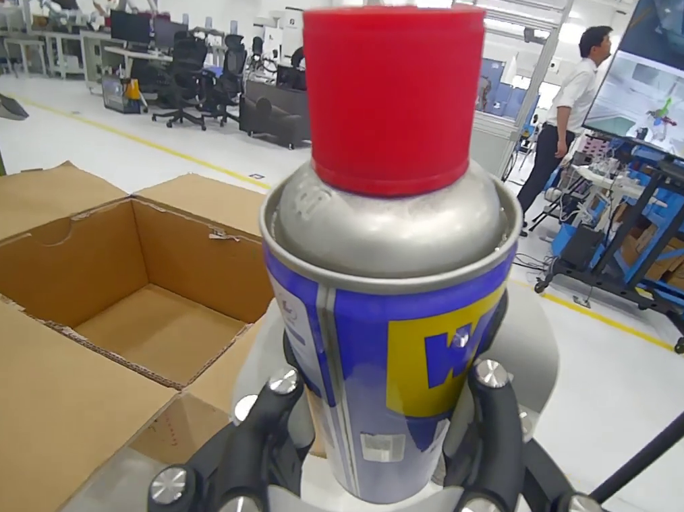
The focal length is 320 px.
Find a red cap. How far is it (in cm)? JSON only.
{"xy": [392, 92], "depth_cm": 5.5}
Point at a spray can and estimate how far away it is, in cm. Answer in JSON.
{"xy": [386, 274], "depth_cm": 6.7}
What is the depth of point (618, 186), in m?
2.31
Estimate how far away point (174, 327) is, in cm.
47.9
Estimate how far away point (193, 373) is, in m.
0.42
